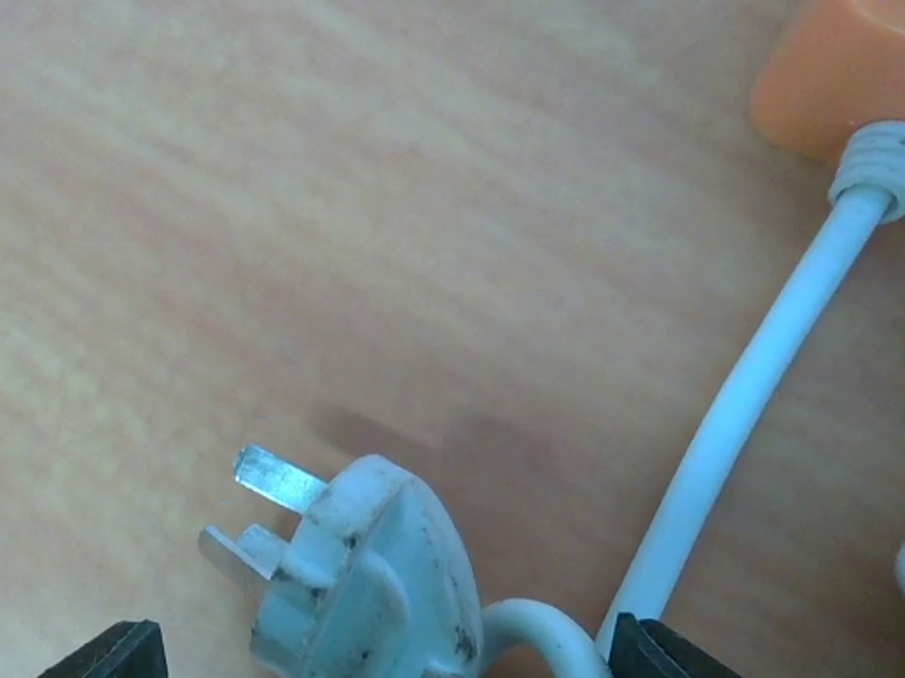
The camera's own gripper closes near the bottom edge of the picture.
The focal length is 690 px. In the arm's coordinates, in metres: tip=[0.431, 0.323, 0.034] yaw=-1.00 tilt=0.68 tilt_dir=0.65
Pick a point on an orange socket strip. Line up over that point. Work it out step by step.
Orange socket strip: at (858, 62)
Going straight down, the gripper lands at: (385, 657)
Error right in the image ≈ 0.078 m
Error up in the image ≈ 0.094 m
Image right, in the arm's axes = (cos(yaw), sin(yaw)) = (cos(-1.00), sin(-1.00)) = (0.540, -0.841)
Image up, in the arm's axes = (-sin(yaw), cos(yaw)) = (0.841, 0.540)
Move = error right * image right + error up * image up = 0.078 * (0.540, -0.841) + 0.094 * (0.841, 0.540) = (0.121, -0.015) m
Target = tip + move = (0.431, 0.323) + (0.121, -0.015) = (0.552, 0.308) m
Length of the move = sqrt(0.121^2 + (-0.015)^2) = 0.122 m
Lined up before moving (within 0.02 m)? 0.122 >= 0.02, so no
